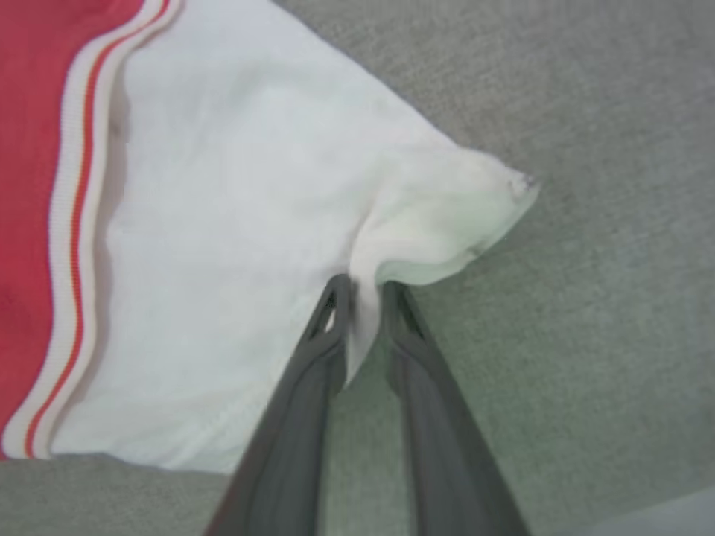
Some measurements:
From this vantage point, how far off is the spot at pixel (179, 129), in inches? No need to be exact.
approx. 4 inches
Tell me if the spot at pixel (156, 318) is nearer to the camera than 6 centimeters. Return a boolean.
false
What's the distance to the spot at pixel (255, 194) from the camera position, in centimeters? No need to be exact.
approx. 11 centimeters
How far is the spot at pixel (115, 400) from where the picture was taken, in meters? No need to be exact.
approx. 0.12 meters
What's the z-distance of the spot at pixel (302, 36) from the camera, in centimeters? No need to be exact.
approx. 11 centimeters
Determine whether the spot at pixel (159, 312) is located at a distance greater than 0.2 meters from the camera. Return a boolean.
false
